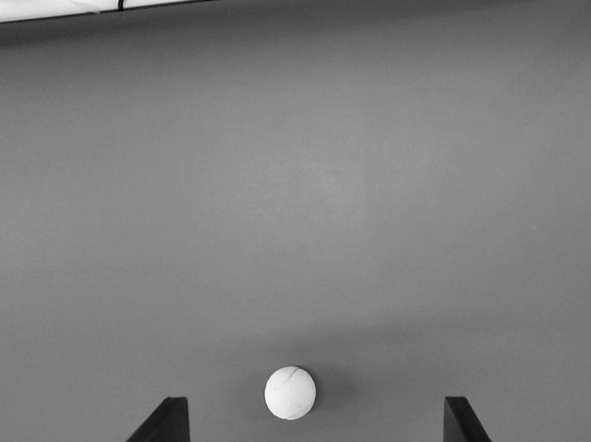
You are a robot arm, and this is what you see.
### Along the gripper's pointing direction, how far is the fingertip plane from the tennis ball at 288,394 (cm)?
37.2 centimetres.

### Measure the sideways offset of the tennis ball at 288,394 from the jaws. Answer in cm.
6.2 centimetres to the left.

